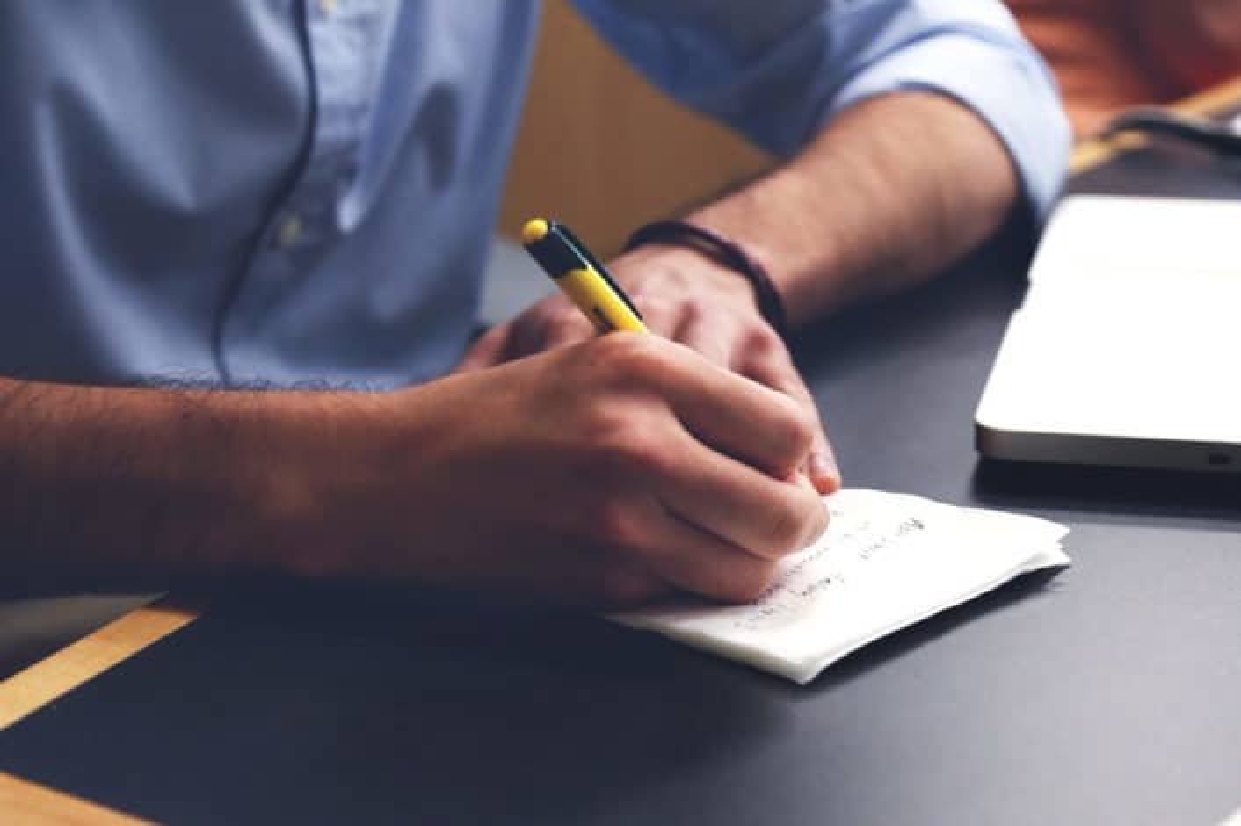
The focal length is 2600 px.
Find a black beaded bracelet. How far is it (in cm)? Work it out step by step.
Pixel: (721, 257)
Opposite edges: (654, 222), (788, 317)
Size in pixels = sqrt((788 - 654)^2 + (317 - 222)^2) = 164 px
Physical size ≈ 7.0 cm
Depth = focal length * physical size / size in pixels = 2600 * 7.0 / 164 = 111.0 cm
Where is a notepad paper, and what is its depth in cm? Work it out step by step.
Pixel: (863, 580)
Opposite edges: (614, 619), (1064, 528)
Size in pixels = sqrt((1064 - 614)^2 + (619 - 528)^2) = 459 px
Physical size ≈ 14.8 cm
Depth = focal length * physical size / size in pixels = 2600 * 14.8 / 459 = 83.8 cm
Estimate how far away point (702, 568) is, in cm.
82.5
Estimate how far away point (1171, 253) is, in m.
1.131
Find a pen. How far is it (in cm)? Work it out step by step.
Pixel: (580, 276)
Opposite edges: (528, 222), (633, 331)
Size in pixels = sqrt((633 - 528)^2 + (331 - 222)^2) = 151 px
Physical size ≈ 5.0 cm
Depth = focal length * physical size / size in pixels = 2600 * 5.0 / 151 = 86.1 cm
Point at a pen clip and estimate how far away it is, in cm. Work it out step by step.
Pixel: (595, 264)
Opposite edges: (554, 222), (644, 318)
Size in pixels = sqrt((644 - 554)^2 + (318 - 222)^2) = 132 px
Physical size ≈ 4.4 cm
Depth = focal length * physical size / size in pixels = 2600 * 4.4 / 132 = 86.7 cm
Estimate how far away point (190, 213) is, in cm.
115.4
